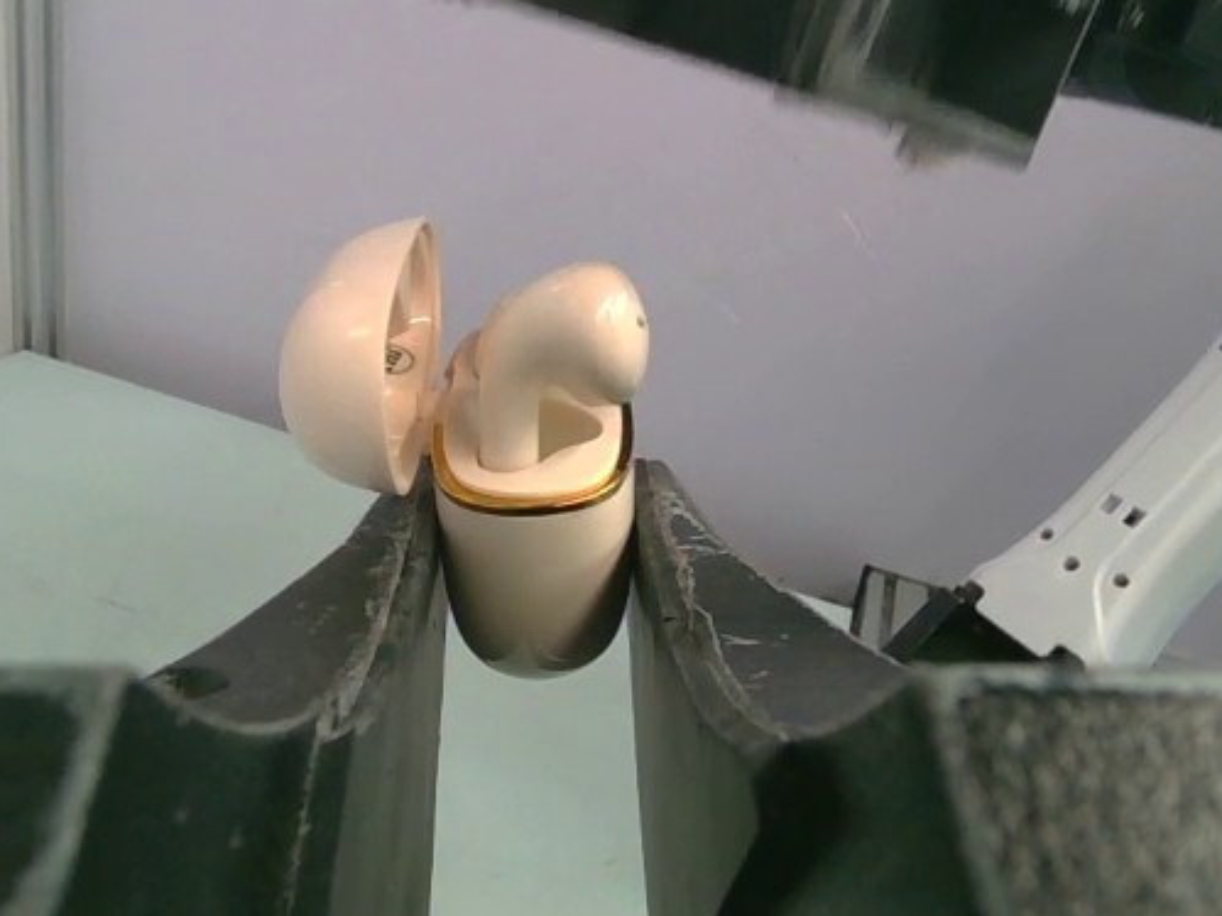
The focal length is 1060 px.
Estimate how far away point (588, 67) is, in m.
0.72
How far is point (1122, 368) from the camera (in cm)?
67.2
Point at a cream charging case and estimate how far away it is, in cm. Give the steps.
Pixel: (532, 522)
Edge pixels: (326, 267), (621, 611)
Size in pixels = √((621 - 326)² + (611 - 267)²) = 453 px
True size ≈ 5.1 cm
Distance = focal length · true size / size in pixels = 1060 · 5.1 / 453 = 11.9 cm
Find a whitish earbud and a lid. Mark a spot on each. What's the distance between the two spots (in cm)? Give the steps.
Whitish earbud: at (562, 334), depth ≈ 10.6 cm
Lid: at (361, 358), depth ≈ 10.9 cm
Gap across the image ≈ 2.1 cm
Depth gap = 10.9 - 10.6 = 0.3 cm
Straight-line distance = √(gap across the image² + depth gap²) = √(2.1² + 0.3²) = 2.1 cm
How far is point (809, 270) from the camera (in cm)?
71.6
